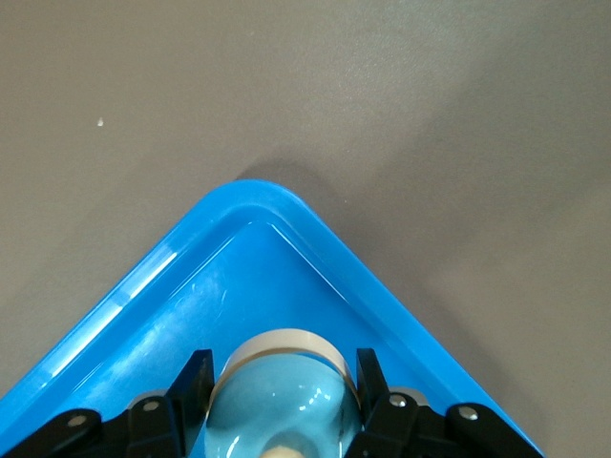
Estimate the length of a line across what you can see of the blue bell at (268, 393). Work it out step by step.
Real size ≈ 5.3 cm
Endpoints: (211, 393), (356, 393)
Size in the image = 356 − 211 = 145 px
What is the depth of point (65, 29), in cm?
19.7
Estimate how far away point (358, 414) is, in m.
0.133
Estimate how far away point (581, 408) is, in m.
0.235
